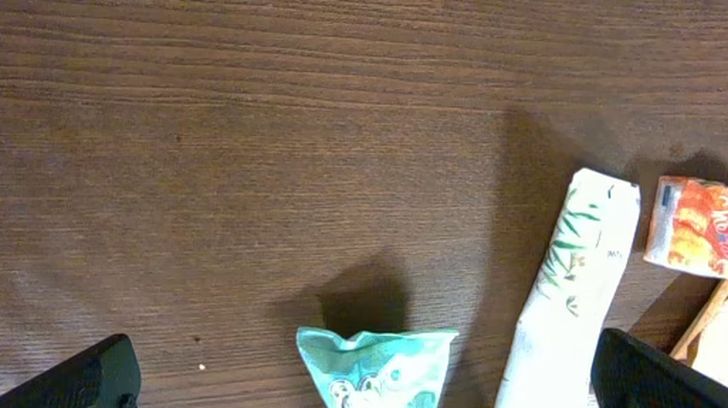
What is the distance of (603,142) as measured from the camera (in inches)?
10.40

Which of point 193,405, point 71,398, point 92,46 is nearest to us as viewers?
point 71,398

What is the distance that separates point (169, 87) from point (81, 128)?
0.150 ft

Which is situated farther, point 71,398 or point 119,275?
point 119,275

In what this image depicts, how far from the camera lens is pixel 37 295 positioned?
0.23 metres

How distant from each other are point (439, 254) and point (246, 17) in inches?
6.29

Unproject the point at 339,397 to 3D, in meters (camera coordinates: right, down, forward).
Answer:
(-0.012, 0.095, 0.227)

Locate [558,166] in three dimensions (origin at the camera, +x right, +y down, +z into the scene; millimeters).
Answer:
(112, -22, 263)

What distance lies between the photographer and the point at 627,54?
0.841ft

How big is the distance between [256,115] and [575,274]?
18.0 centimetres

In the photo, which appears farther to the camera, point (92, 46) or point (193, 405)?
point (193, 405)

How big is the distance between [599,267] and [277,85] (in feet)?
0.61

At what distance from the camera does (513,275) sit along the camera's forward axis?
27.1cm

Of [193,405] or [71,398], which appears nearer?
[71,398]

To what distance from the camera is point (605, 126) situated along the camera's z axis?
0.862ft

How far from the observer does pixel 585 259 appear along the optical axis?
23.0cm

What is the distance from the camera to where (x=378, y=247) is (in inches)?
10.01

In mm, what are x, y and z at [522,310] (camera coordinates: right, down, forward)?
(95, 64, 276)

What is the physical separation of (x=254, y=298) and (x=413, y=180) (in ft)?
0.35

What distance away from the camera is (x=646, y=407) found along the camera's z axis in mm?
78

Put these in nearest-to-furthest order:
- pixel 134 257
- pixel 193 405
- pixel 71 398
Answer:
pixel 71 398
pixel 134 257
pixel 193 405

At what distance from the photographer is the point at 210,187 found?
0.23 meters

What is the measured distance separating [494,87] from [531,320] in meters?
0.13
